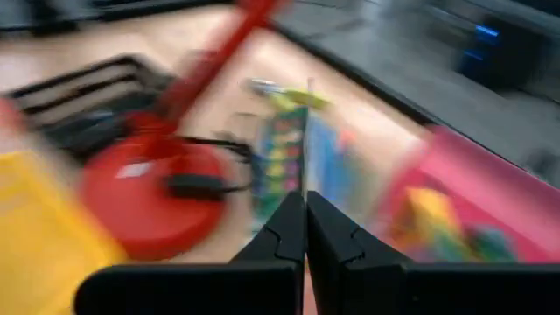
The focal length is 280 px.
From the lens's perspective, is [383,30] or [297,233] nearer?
[297,233]

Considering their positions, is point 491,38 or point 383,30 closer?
point 491,38

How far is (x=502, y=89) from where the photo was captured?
2.392m

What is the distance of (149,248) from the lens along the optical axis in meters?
0.242

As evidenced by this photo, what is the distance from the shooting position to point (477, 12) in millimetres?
2479

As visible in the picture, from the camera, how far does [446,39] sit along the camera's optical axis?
2837 millimetres

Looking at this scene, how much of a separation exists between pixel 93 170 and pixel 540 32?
292.0 centimetres

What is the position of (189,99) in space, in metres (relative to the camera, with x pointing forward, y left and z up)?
(0.237, 0.074, 0.047)

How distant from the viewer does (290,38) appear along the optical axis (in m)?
0.583

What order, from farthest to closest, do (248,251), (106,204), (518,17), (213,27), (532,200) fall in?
(518,17) > (213,27) > (532,200) > (106,204) > (248,251)

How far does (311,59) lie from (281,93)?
0.157 metres

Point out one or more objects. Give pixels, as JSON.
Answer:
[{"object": "crayon box", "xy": [282, 157]}]

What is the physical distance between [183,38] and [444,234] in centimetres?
52.4

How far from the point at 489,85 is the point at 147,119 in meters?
2.980

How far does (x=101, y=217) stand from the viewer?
24.7cm

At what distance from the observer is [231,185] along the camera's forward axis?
267 millimetres

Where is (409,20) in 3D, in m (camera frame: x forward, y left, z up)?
(3.160, -1.463, 1.515)

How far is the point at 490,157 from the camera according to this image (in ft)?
1.075
